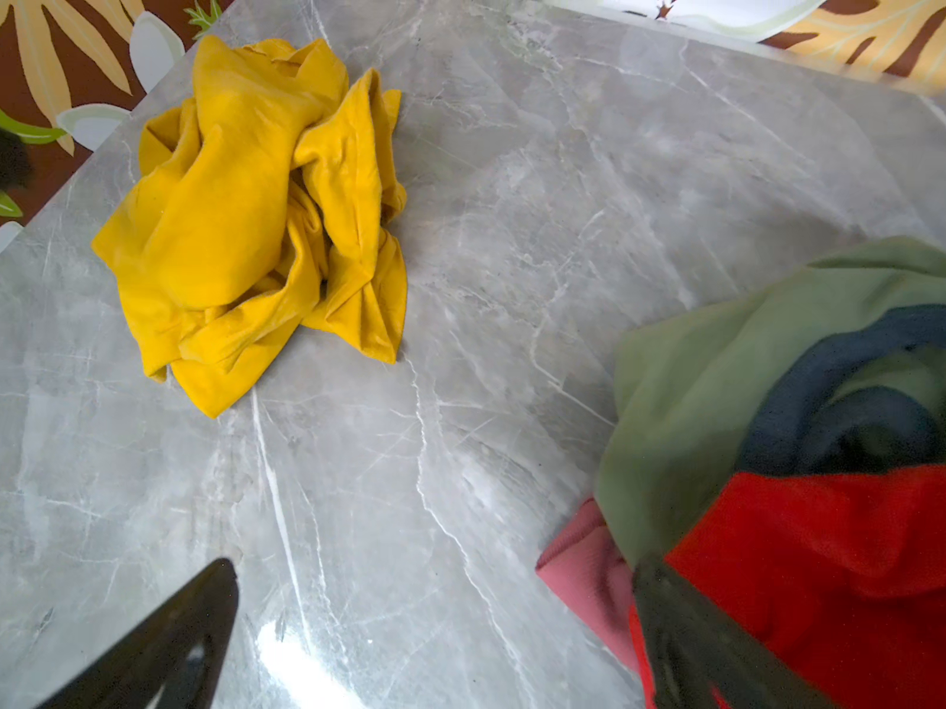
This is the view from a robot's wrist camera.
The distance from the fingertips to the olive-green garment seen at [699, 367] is 5.6 inches.
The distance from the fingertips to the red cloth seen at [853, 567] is 5.2 inches.
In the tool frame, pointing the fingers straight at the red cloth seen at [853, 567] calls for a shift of 5.1 inches right and 0.8 inches down.
